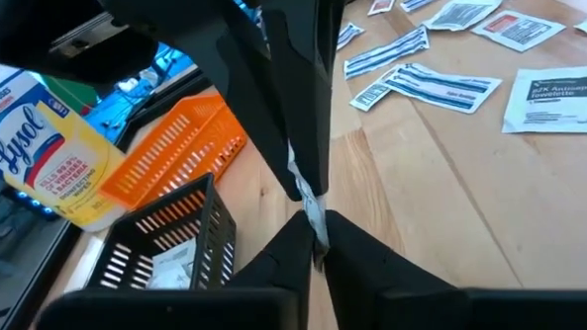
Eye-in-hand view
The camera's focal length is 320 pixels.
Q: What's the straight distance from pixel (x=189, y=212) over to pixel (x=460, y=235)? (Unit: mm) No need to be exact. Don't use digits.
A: two hundred one millimetres
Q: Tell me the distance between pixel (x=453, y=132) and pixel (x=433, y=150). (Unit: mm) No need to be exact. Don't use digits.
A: twenty millimetres
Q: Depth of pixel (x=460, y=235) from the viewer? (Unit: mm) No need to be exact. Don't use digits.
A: one hundred seventy-six millimetres
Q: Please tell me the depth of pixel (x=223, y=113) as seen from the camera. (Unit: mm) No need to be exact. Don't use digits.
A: three hundred twenty-six millimetres
